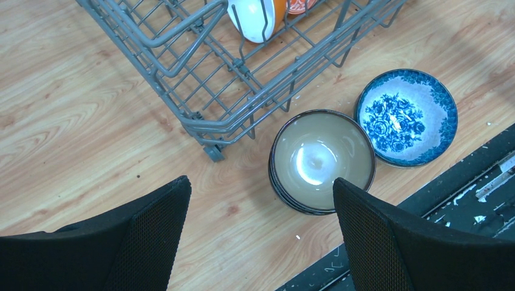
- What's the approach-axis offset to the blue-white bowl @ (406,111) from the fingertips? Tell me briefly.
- Looks like 18.7 cm.
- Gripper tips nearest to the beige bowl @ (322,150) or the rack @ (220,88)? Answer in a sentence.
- I'd say the beige bowl.
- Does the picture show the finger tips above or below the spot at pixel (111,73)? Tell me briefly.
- The finger tips appear below the spot at pixel (111,73) in the picture.
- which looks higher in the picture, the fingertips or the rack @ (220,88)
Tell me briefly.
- The rack @ (220,88) is higher in the picture.
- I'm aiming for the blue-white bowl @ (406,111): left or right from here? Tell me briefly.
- Easy: right.
